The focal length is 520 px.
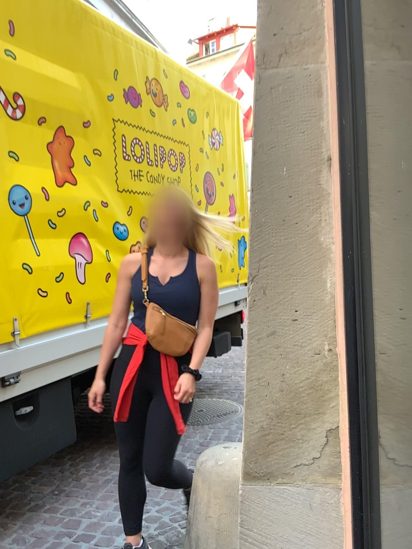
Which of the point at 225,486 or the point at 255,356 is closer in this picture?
the point at 255,356

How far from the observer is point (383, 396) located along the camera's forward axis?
107 centimetres

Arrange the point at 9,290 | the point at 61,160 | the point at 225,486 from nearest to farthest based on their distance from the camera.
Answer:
the point at 225,486, the point at 9,290, the point at 61,160

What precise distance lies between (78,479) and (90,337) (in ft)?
2.75

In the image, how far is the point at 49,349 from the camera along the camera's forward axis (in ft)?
8.65

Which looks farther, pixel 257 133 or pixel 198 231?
pixel 198 231

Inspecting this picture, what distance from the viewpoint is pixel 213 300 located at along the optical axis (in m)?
2.19

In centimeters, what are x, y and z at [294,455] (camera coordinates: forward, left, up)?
(113, -19, -39)

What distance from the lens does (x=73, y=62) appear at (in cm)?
289

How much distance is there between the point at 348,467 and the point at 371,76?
801mm

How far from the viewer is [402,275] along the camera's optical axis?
3.44ft

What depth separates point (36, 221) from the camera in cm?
258

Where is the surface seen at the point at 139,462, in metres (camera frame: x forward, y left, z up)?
(2.14, 0.27, -0.77)

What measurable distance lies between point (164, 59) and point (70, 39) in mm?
1171

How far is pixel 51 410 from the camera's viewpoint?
2690mm

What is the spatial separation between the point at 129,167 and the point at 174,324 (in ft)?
5.35

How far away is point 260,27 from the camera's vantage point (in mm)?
1181

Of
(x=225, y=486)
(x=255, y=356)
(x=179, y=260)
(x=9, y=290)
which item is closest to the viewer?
(x=255, y=356)

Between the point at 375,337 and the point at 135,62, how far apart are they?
118 inches

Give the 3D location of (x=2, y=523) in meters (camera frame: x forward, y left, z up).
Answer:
(2.55, 1.00, -1.22)

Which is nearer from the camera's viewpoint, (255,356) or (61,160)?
(255,356)

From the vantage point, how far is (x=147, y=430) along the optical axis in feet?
6.88

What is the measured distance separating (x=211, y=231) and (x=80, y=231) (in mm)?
1000
